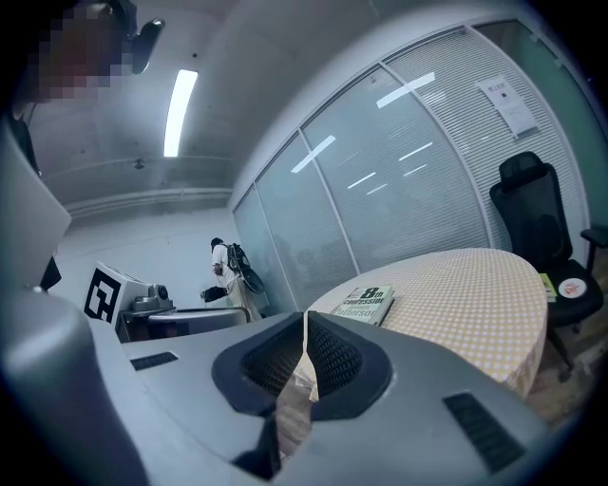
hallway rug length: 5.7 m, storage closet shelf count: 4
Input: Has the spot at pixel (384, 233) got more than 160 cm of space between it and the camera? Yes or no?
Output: No.
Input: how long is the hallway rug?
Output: the hallway rug is 5.7 m long.
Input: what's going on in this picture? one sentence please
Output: a wide fisheye view from a gripper shows an office-like room with a book on a round table covered in a checkered cloth, a black chair, a frosted glass partition, and someone standing in the back with a bag on their back.
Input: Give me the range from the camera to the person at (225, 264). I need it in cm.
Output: 200 cm.
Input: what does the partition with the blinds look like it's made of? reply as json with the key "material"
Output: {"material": "glass"}
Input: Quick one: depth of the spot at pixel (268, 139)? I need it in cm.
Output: 173 cm.
